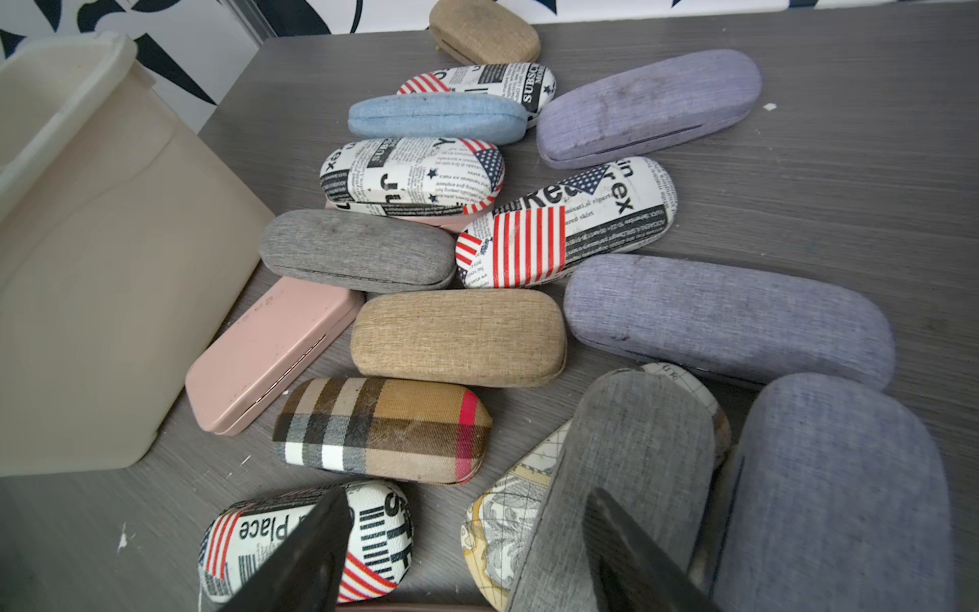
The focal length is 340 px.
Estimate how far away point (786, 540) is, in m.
0.122
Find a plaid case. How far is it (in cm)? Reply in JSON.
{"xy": [385, 428], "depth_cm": 21.6}
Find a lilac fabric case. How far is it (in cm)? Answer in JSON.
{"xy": [654, 107], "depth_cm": 24.9}
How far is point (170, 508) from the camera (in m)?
0.292
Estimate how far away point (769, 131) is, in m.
0.260
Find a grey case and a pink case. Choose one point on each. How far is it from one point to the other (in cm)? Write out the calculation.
Grey case: at (334, 247), depth ≈ 25.8 cm
Pink case: at (246, 368), depth ≈ 27.7 cm
Difference in the image plane ≈ 11.8 cm
Depth difference = 27.7 − 25.8 = 1.9 cm
Straight-line distance = √(difference in the image plane² + depth difference²) = √(11.8² + 1.9²) = 12.0 cm
